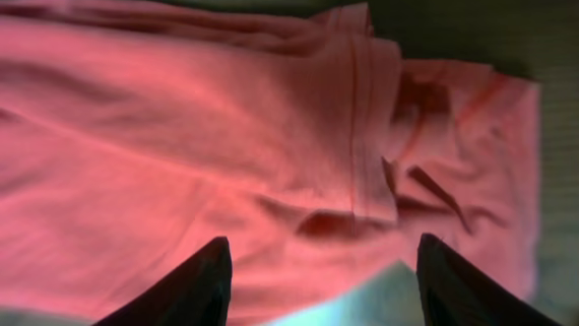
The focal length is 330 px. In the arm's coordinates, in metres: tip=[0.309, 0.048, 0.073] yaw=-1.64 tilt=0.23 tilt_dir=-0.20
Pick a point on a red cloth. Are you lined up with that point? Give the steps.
Red cloth: at (201, 124)
Going straight down, the gripper lands at: (318, 182)
Offset right in the image ≈ -0.059 m
Offset up in the image ≈ 0.028 m
Image right, in the arm's axes = (cos(yaw), sin(yaw)) = (cos(-1.64), sin(-1.64)) = (-0.069, -0.998)
Image up, in the arm's axes = (-sin(yaw), cos(yaw)) = (0.998, -0.069)
Move = offset right × image right + offset up × image up = -0.059 × (-0.069, -0.998) + 0.028 × (0.998, -0.069) = (0.032, 0.057) m
Goal = tip + move = (0.309, 0.048) + (0.032, 0.057) = (0.341, 0.105) m
Length of the move = √(0.032² + 0.057²) = 0.065 m
Lined up (within 0.02 m)? 0.065 ≥ 0.02, so no
